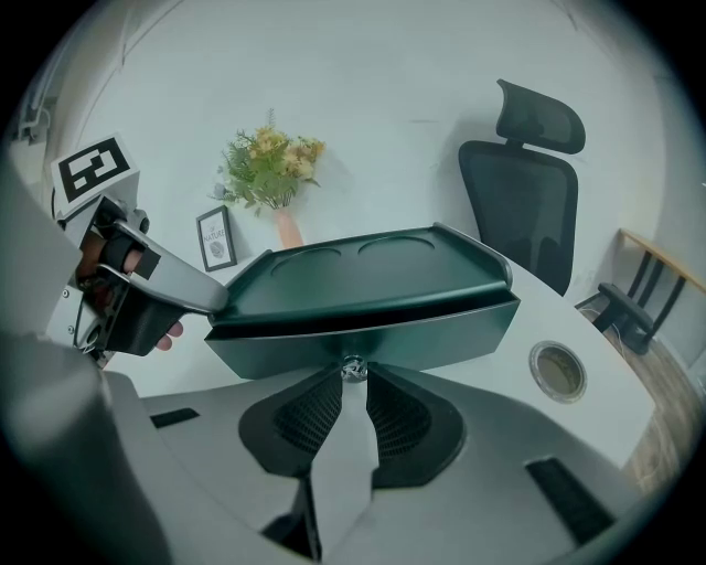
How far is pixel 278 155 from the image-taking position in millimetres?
270

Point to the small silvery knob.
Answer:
(351,370)

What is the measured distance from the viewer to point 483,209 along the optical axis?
14.02 inches

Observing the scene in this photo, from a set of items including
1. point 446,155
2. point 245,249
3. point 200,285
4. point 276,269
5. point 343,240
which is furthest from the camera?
point 245,249

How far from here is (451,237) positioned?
0.546 ft

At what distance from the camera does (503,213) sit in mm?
349

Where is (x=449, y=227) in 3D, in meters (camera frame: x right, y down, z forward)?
(0.112, -0.063, 0.175)

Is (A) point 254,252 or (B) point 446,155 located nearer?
(B) point 446,155

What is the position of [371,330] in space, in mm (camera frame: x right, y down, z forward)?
(12, 34, 115)

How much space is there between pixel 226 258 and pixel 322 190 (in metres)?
0.386

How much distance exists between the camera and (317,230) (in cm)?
50.0

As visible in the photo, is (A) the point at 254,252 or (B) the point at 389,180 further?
(A) the point at 254,252

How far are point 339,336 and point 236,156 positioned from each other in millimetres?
382

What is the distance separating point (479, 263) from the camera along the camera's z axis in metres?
0.119

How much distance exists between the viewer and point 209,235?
0.461m

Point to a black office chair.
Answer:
(525, 199)

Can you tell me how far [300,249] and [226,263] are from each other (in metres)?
0.444

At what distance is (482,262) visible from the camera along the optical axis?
11.7 cm
